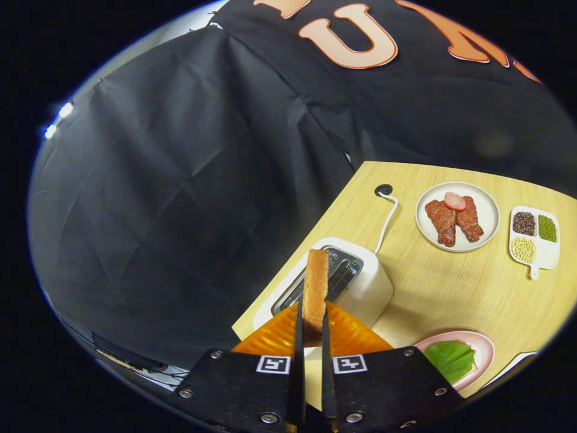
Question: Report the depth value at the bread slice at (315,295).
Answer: 5.1 in, roughly.

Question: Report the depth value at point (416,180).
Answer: 18.8 in, roughly.

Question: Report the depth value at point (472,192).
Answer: 12.5 in, roughly.

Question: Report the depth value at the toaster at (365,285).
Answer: 8.7 in, roughly.

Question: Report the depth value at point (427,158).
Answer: 23.8 in, roughly.

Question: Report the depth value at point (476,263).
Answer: 9.4 in, roughly.

